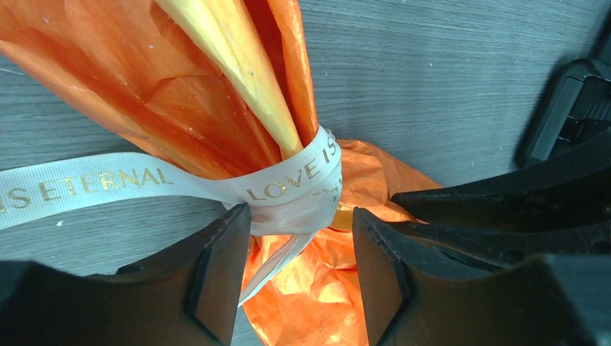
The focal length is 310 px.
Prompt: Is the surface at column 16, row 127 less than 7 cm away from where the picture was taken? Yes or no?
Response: No

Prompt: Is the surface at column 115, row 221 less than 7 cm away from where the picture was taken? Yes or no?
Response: No

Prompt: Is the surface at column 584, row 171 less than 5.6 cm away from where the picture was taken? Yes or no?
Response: No

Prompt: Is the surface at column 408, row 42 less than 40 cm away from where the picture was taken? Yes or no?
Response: Yes

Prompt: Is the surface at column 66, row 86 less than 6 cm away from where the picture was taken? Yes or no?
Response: No

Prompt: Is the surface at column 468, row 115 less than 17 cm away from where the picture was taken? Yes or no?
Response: No

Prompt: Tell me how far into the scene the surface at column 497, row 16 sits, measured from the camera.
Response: I'd say 26 cm.

